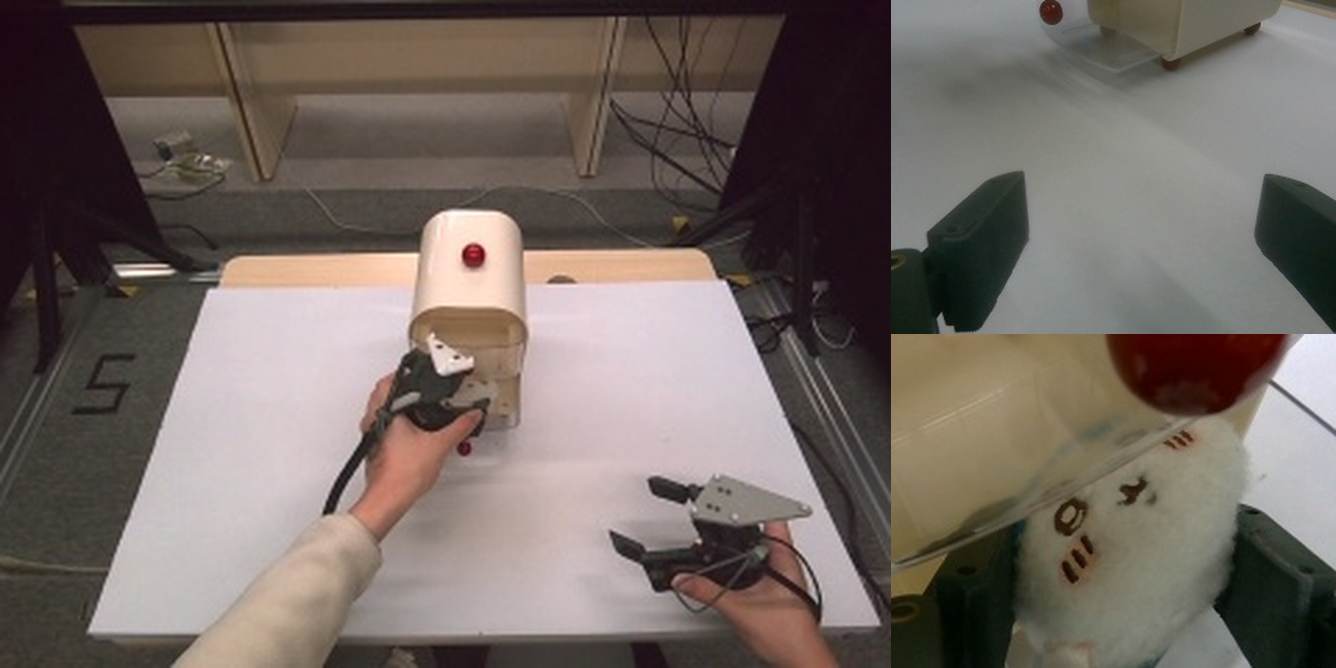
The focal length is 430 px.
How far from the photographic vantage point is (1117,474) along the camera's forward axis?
7.7 cm

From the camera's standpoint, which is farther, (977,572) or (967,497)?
(967,497)

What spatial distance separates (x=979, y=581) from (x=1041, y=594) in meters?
0.013

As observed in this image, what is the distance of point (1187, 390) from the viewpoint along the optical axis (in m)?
0.041

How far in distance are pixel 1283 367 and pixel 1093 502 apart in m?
0.209

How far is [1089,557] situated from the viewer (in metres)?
0.074

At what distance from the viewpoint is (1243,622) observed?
86mm

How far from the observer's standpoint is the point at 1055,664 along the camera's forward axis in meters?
0.074

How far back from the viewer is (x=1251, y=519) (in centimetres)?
9.1

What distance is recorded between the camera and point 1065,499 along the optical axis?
78 mm

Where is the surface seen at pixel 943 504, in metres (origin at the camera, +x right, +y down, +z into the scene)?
(-0.069, 0.002, 0.170)

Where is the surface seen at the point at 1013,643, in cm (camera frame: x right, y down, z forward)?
(-3.7, 5.2, 15.7)

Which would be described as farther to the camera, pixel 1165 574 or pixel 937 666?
pixel 1165 574

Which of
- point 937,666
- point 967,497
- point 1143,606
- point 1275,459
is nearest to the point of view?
point 937,666

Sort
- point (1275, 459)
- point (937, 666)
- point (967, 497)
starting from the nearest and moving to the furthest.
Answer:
point (937, 666), point (967, 497), point (1275, 459)

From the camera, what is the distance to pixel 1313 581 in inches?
2.75

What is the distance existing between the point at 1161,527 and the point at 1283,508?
0.139 meters

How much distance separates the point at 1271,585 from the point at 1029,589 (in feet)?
0.139

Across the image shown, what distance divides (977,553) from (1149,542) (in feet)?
0.099

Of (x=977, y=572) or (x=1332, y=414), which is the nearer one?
(x=977, y=572)

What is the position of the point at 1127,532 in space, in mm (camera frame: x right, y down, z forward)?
(2, 5, 74)

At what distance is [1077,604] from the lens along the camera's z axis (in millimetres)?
73

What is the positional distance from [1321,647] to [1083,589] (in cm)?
3.9
